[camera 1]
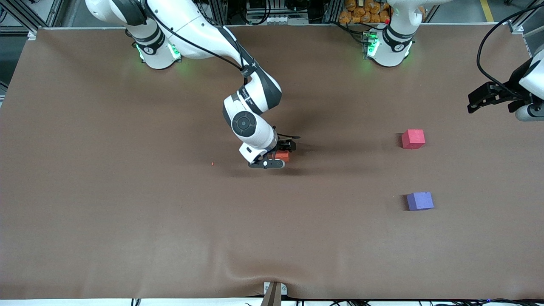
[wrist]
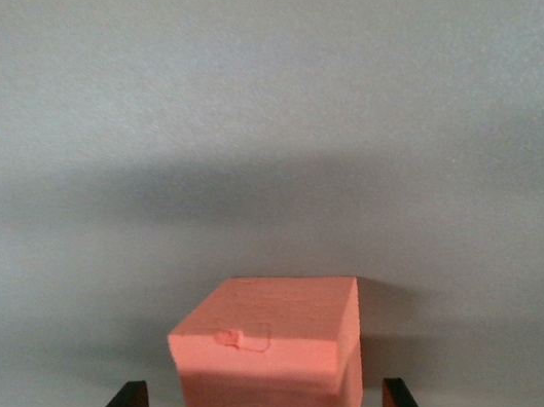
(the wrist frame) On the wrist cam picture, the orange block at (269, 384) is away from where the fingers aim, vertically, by 2 centimeters up.
